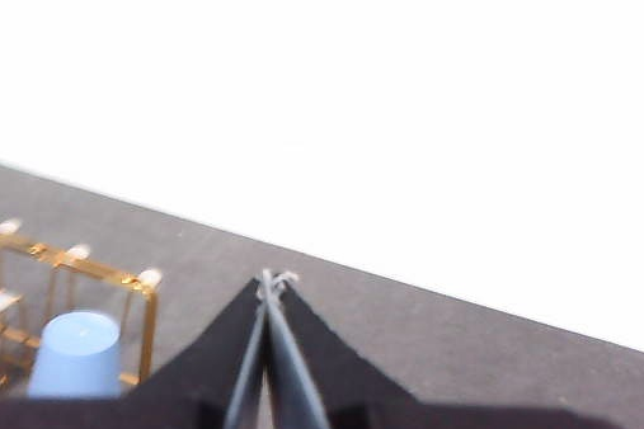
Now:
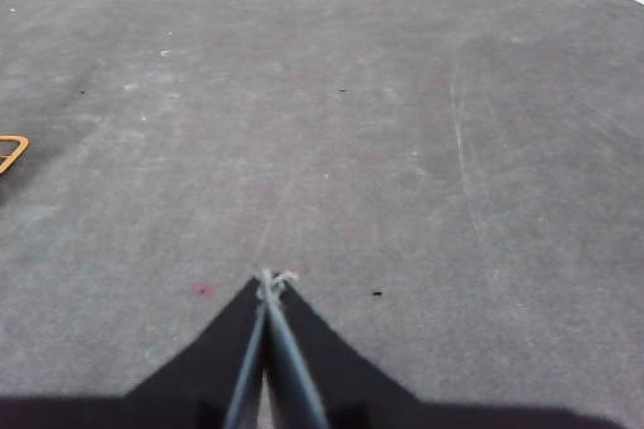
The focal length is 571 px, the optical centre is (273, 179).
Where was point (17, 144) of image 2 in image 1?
hidden
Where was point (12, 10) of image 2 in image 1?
[183, 234]
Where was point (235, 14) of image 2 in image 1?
[345, 289]
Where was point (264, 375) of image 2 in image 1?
on the gripper
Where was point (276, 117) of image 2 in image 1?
out of view
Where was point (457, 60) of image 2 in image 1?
hidden
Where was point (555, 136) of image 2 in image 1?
out of view
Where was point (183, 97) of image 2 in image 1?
hidden
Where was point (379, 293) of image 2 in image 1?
out of view
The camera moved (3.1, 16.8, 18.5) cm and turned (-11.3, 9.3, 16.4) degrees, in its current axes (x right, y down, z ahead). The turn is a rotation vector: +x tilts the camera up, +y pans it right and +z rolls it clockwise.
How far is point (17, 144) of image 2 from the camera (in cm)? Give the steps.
In image 1: hidden, so can't triangulate
Estimated depth ~ 41.7 cm
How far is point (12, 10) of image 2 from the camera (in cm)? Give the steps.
In image 1: (183, 234)
Lens distortion: small
With the camera's turn undone = (183, 234) rotated by (11.3, -9.3, -16.4) degrees = (90, 160)
Parallax in y = 160 - 10 = 150 px
Pixels from centre = 160 - 179 = -19 px
Depth = (focal length * move down - pixels from centre * move ahead) / parallax = (571 * 16.8 - (-19) * 18.5) / 150 = (9592.8 - (-351.5)) / 150 = 9944.3 / 150 = 66.3 cm
